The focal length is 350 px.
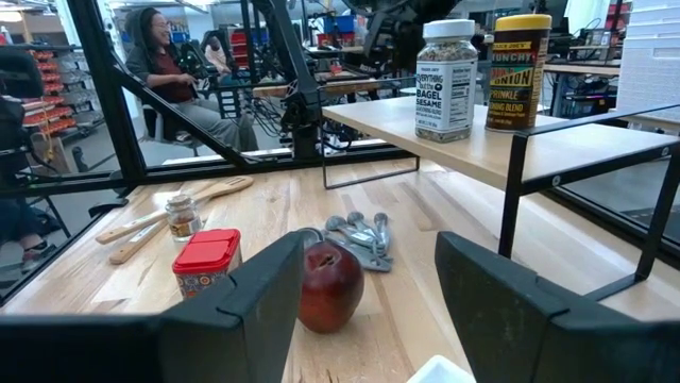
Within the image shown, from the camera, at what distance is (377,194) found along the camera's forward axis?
598mm

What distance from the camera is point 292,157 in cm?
76.4

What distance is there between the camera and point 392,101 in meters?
0.612

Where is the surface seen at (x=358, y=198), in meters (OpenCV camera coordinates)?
(0.032, 0.009, 0.589)

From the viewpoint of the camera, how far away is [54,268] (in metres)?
0.444

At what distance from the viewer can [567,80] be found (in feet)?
11.386

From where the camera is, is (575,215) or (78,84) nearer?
(575,215)

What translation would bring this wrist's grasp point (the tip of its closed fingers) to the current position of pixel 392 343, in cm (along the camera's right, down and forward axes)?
(3.4, 11.0, 18.4)

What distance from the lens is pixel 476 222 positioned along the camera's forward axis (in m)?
0.479

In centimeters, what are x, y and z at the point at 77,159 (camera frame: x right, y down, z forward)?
(-260.2, -33.4, 337.4)

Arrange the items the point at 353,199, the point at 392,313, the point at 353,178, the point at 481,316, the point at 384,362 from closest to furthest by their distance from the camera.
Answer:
1. the point at 481,316
2. the point at 384,362
3. the point at 392,313
4. the point at 353,199
5. the point at 353,178

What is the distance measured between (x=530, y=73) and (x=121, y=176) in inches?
29.96

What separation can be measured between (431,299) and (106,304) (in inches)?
13.62

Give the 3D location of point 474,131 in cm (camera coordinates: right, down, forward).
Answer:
(15.1, -6.9, 38.6)

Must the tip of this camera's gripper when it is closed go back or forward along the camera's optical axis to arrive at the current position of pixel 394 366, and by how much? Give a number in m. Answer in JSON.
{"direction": "forward", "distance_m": 0.162}

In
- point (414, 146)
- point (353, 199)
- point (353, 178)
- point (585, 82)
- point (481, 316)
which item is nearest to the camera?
point (481, 316)

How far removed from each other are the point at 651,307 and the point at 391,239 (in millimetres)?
263

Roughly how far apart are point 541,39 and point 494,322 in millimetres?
360

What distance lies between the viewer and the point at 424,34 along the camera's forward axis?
341 millimetres

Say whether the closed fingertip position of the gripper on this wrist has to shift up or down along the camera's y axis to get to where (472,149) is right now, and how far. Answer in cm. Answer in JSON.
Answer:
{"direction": "up", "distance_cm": 5.9}

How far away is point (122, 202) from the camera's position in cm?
63.9

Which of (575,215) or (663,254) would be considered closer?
(663,254)

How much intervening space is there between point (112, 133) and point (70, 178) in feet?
0.554

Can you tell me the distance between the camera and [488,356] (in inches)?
3.02

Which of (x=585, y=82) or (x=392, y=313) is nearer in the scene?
(x=392, y=313)

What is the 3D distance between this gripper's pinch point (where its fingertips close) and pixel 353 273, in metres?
0.185

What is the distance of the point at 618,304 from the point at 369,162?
513 mm
